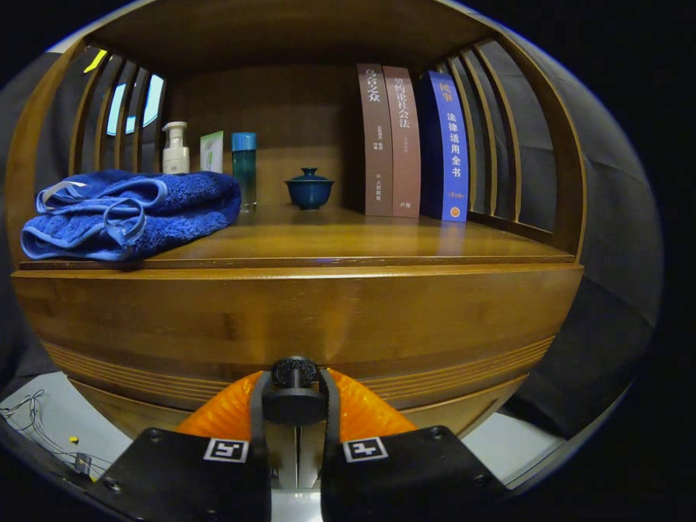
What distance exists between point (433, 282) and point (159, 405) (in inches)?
8.20

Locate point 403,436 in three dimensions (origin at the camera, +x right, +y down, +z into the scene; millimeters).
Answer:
(22, 64, 63)

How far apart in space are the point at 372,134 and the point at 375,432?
33.4 cm

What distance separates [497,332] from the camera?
0.502ft

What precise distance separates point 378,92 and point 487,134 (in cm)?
16.2

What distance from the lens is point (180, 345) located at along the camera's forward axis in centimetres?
11.0

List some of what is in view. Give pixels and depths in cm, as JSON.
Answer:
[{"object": "small pale box", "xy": [212, 152], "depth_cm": 31.0}, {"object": "drawer", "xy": [292, 324], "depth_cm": 12.0}, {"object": "teal bottle", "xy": [244, 169], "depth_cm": 32.7}, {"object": "folded blue towel", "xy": [131, 215], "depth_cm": 10.8}, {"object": "white pump bottle", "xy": [175, 147], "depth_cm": 28.5}, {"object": "dark round knob", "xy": [293, 372], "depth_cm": 11.7}]

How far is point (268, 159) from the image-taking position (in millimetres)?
413

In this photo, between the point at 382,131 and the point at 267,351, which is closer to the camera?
the point at 267,351

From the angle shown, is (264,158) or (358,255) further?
(264,158)

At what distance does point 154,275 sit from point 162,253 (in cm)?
3.0

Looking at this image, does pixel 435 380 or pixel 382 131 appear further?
pixel 382 131

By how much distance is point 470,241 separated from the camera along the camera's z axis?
7.64 inches

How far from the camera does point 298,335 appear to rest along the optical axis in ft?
0.400

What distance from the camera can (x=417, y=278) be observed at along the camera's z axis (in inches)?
4.99

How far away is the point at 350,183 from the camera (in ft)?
1.489

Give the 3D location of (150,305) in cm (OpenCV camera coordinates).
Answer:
(-10.1, 2.6, 10.1)

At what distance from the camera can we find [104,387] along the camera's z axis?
0.105m
